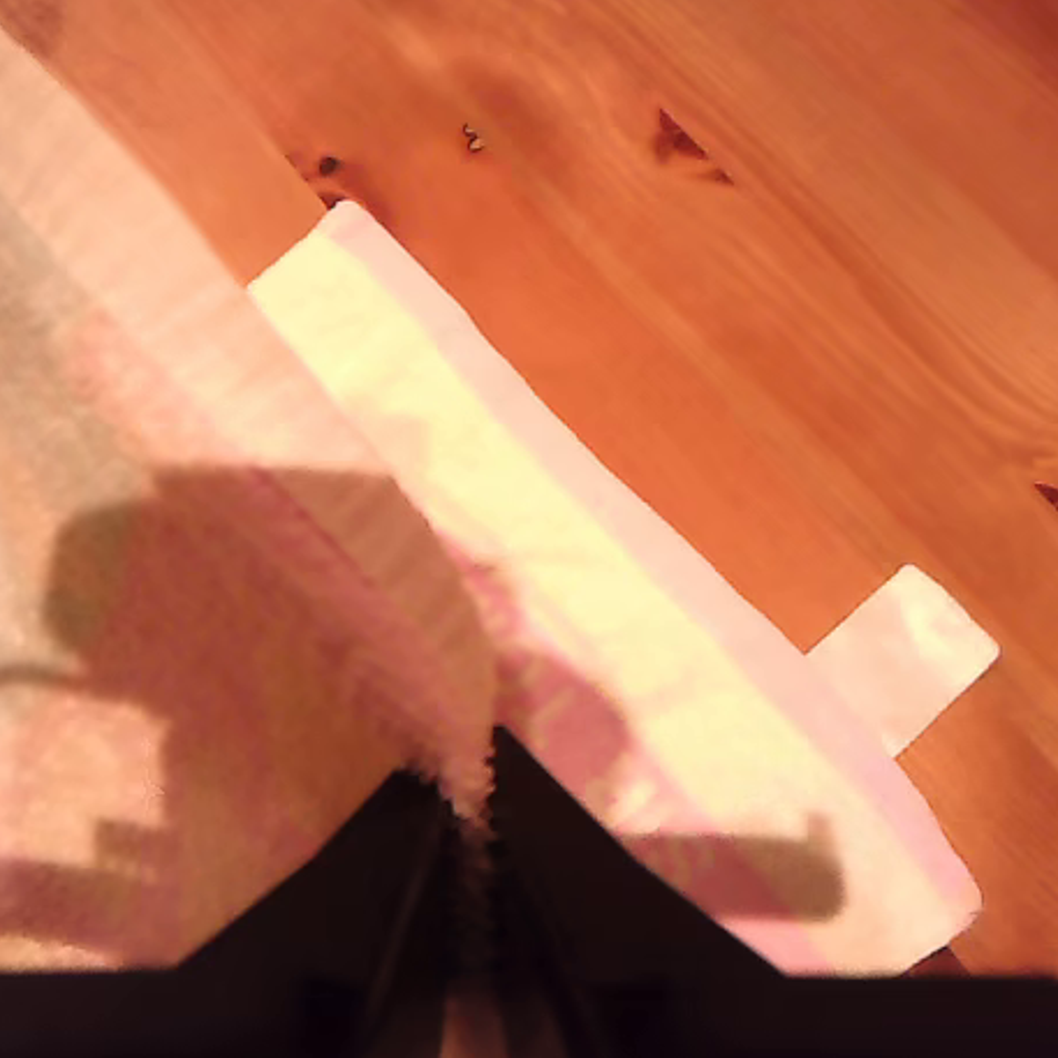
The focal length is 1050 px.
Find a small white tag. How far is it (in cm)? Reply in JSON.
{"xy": [901, 651], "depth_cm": 24.4}
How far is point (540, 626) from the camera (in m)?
0.244
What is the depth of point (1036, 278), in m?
0.274
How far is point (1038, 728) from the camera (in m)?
0.240
